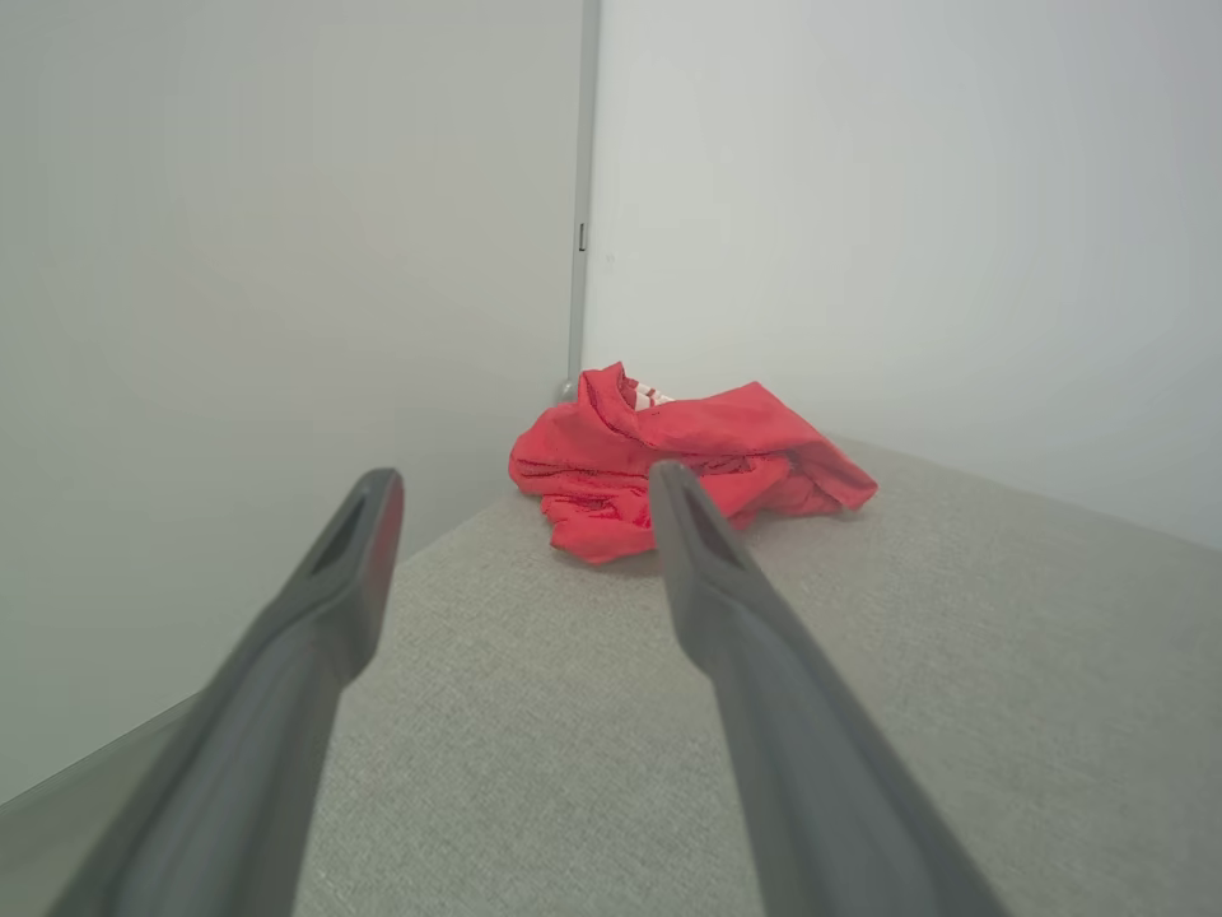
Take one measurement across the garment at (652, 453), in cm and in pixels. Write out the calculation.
Real size ≈ 19.7 cm
Edges: (516, 482), (804, 421)
Apparent size = √((804 - 516)² + (482 - 421)²) = 294 px
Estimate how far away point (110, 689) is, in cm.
52.9
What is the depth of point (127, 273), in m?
0.45
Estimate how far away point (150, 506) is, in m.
0.52
